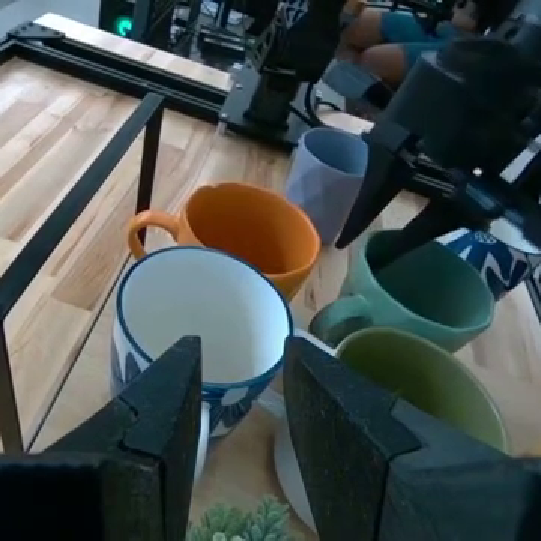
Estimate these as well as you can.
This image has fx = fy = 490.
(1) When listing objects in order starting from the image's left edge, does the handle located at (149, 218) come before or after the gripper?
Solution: before
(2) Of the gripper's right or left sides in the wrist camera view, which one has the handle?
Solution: left
